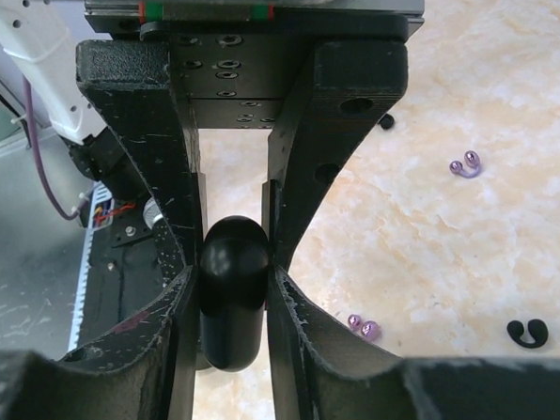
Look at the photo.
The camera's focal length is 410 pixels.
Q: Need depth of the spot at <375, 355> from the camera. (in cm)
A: 7.3 cm
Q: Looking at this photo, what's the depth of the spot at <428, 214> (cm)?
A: 43.6 cm
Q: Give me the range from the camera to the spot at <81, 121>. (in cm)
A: 44.6 cm
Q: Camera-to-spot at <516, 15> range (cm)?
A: 59.3 cm
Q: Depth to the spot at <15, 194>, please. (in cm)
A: 68.6 cm
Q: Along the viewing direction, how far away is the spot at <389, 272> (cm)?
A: 40.9 cm
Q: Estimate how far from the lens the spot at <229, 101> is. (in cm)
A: 13.4 cm
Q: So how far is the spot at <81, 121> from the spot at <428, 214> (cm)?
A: 39.4 cm
